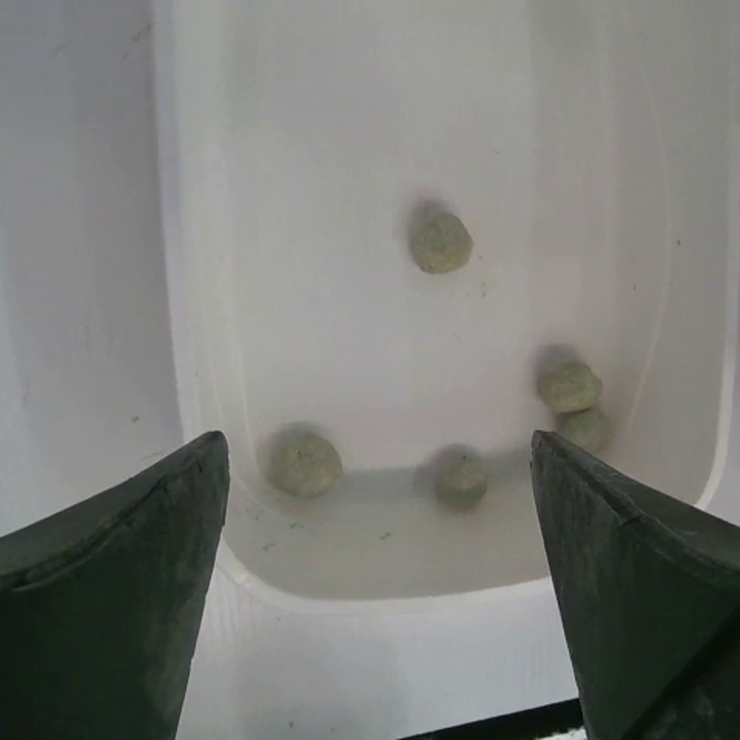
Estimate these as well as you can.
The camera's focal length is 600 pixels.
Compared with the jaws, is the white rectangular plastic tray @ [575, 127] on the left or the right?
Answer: right
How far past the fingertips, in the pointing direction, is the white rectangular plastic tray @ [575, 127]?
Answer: 0.262 meters
